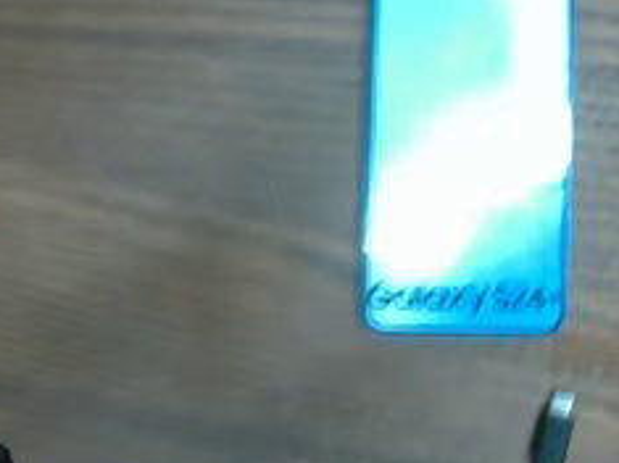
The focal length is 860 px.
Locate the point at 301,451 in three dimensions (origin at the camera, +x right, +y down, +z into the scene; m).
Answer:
(-0.002, 0.079, 0.317)

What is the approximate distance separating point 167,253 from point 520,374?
136 mm

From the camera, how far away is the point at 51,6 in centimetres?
31.7

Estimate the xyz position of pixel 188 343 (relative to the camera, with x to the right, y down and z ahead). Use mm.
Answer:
(-42, 40, 317)

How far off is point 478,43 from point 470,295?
92 mm

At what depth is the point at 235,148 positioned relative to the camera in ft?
1.038

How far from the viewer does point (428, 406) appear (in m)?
0.316

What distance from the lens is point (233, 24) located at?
316 mm

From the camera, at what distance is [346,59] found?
31.5 centimetres

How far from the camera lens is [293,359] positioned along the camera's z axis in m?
0.317

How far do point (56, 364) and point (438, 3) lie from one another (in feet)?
0.612

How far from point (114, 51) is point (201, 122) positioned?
40 mm

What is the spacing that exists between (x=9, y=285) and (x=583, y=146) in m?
0.213

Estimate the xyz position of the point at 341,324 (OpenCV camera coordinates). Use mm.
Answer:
(13, 34, 316)

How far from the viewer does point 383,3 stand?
12.06 inches

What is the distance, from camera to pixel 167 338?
1.041 feet

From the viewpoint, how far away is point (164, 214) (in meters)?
0.317

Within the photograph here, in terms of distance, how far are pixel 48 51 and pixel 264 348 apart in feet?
0.429
